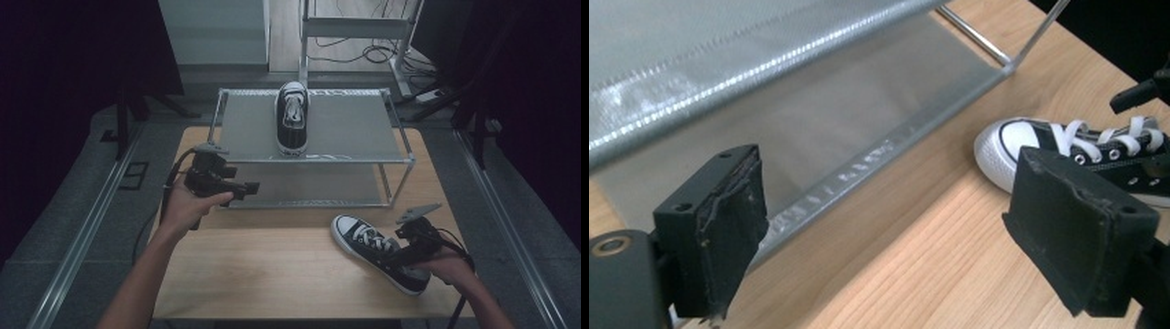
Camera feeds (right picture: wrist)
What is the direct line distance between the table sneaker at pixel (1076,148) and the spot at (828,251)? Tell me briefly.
Around 24.0 cm.
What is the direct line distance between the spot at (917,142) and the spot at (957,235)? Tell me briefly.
approx 10.2 cm
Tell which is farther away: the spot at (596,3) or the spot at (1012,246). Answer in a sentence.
The spot at (1012,246) is the farther one.
